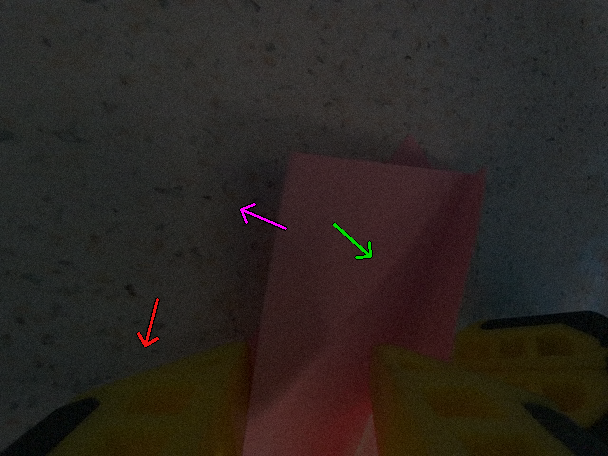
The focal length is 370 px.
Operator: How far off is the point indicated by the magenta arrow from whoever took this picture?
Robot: 3.9 in
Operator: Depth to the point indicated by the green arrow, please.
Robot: 4.4 in
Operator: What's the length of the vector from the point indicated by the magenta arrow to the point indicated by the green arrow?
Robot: 1.6 in
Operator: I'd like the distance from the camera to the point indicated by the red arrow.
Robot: 3.7 in
